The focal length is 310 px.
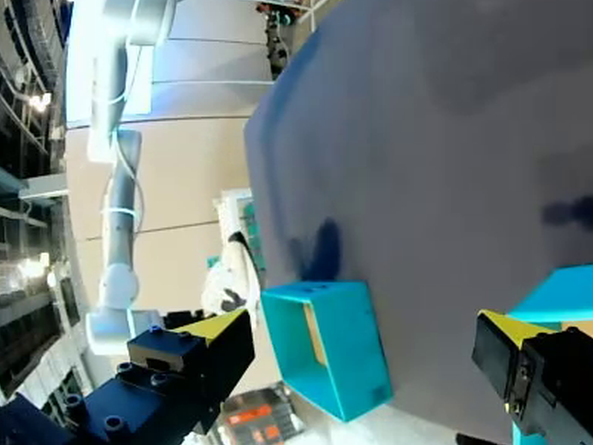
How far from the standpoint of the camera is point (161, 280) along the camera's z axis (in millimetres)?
2259

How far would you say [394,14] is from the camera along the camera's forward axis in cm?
46.0

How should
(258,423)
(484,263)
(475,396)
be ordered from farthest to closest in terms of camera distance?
(258,423) > (475,396) > (484,263)

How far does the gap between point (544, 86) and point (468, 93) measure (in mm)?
121

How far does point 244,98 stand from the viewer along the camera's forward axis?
251.5 cm

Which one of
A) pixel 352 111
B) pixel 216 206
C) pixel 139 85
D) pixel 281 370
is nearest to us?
pixel 352 111

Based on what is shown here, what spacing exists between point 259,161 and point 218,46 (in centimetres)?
198.4

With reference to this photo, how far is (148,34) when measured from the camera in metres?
0.50

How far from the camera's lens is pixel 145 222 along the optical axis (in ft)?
7.21

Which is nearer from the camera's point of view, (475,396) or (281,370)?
(475,396)

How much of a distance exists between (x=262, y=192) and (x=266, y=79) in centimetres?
198.5

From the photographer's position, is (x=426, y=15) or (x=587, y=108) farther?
(x=426, y=15)

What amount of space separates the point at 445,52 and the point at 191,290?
2.40 meters

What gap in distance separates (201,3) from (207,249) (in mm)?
2279

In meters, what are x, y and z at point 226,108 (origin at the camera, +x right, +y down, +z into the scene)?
(-0.607, -0.918, 2.438)

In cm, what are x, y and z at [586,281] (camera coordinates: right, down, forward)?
(28.1, 6.9, 20.7)

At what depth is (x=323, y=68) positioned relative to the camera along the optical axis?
698 mm

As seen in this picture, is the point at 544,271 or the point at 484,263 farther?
the point at 484,263

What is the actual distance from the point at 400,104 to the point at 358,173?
18.0 centimetres

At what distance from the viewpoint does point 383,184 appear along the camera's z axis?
0.56 m

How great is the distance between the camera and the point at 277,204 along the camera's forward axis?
1.06 m

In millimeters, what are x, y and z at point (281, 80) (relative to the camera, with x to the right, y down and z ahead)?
(-61, -442, 917)

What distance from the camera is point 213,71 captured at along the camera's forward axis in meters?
2.48
